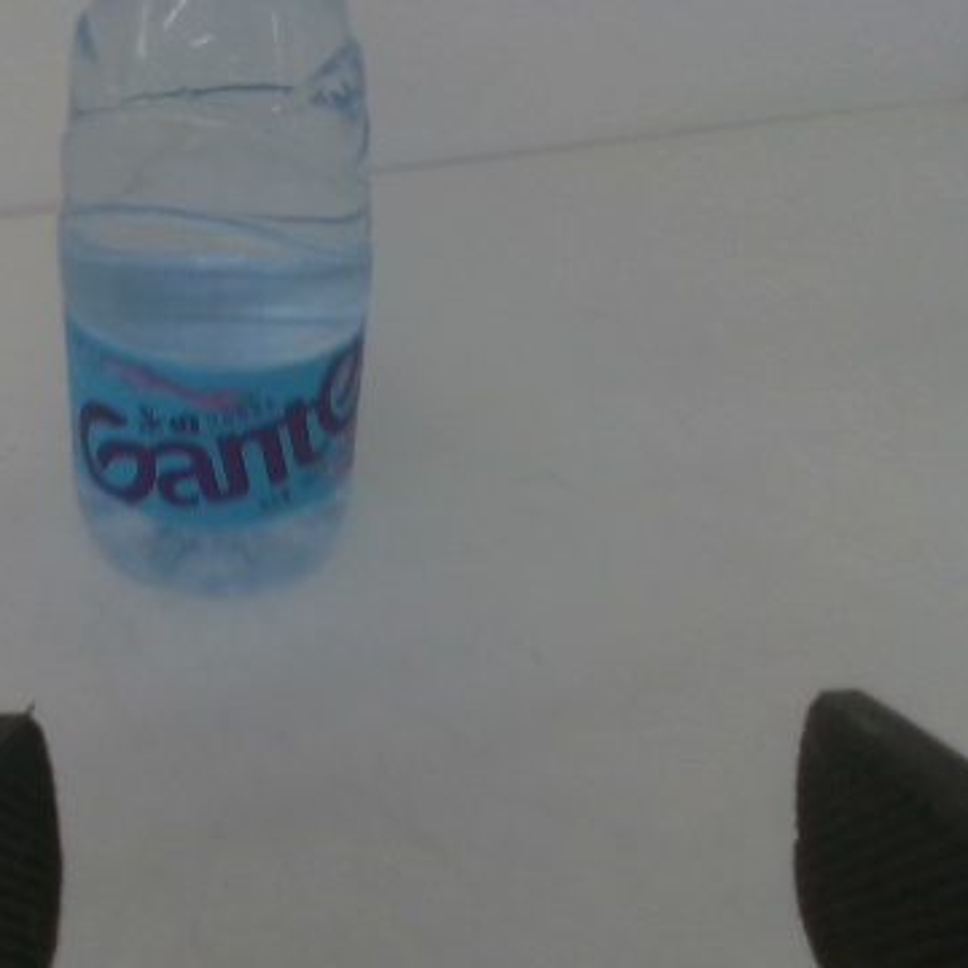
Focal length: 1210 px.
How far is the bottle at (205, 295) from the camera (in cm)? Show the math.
True span ~ 6.3 cm
Edges: (63, 295), (369, 295)
Apparent span = 369 - 63 = 306 px
Depth = focal length * true span / apparent span = 1210 * 6.3 / 306 = 24.9 cm
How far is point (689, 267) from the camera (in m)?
0.45
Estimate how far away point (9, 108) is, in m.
0.42
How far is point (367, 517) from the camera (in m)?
0.31
